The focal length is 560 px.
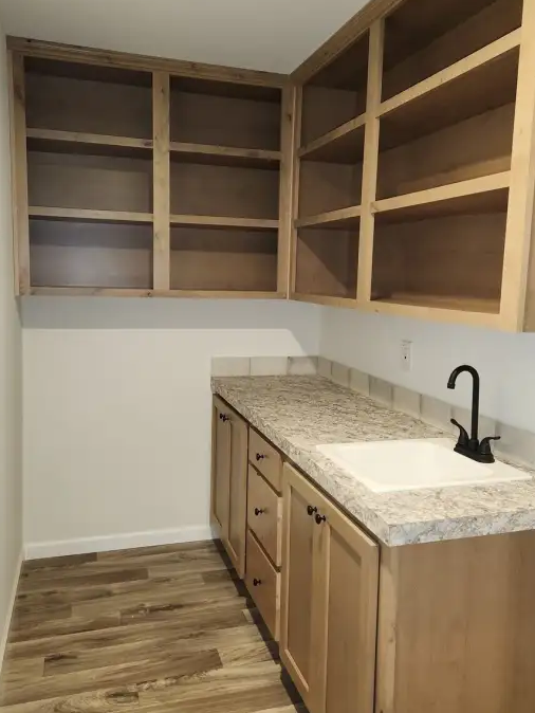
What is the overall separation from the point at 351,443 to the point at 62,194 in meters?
1.89

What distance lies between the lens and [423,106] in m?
1.83

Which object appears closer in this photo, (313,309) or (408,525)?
(408,525)

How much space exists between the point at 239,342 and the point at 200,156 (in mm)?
1011

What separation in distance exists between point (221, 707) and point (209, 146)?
234 centimetres

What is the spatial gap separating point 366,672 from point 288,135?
2.29m

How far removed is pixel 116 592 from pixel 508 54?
2.63 metres

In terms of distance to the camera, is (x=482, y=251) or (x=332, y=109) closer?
(x=482, y=251)

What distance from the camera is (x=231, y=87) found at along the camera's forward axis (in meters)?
2.70

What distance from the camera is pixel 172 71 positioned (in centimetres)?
250

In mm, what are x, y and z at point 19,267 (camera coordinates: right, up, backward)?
(-1100, 398, -2435)

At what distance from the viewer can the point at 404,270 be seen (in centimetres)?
243

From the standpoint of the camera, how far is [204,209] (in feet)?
9.62

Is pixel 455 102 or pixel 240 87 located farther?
pixel 240 87

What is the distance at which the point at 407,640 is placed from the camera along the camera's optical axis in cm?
138

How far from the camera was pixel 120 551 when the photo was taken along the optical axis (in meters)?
3.05

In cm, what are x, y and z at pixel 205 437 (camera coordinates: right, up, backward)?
(-35, -46, -316)

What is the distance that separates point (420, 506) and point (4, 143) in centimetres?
205

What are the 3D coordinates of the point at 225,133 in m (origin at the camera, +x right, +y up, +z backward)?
(-0.22, 1.18, -2.90)

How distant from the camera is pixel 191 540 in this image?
3.20 meters

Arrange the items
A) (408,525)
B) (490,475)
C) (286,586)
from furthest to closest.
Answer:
(286,586) > (490,475) > (408,525)

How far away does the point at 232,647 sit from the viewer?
2.31 meters

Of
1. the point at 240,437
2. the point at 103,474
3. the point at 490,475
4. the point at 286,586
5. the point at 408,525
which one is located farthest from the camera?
the point at 103,474
